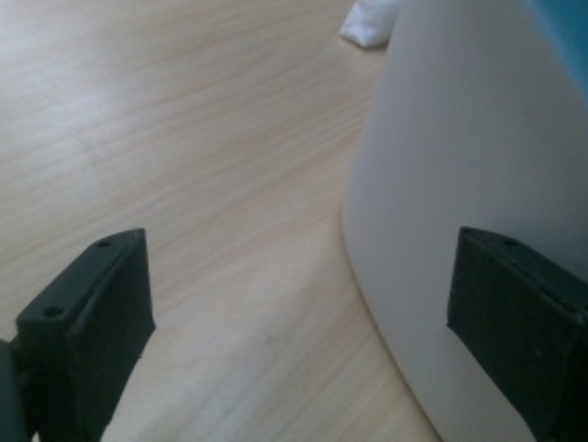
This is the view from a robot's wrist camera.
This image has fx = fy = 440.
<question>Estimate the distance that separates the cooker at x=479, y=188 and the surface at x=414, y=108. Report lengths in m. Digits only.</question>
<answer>0.03</answer>
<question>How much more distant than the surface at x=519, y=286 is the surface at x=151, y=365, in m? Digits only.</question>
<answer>0.07</answer>
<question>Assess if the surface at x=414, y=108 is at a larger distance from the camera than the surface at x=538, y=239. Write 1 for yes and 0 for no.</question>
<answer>1</answer>
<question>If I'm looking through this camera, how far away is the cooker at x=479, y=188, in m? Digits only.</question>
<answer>0.10</answer>
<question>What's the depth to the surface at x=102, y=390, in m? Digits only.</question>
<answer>0.07</answer>
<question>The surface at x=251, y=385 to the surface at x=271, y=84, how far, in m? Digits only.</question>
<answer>0.18</answer>
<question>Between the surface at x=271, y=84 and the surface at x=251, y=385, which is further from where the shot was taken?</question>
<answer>surface at x=271, y=84</answer>
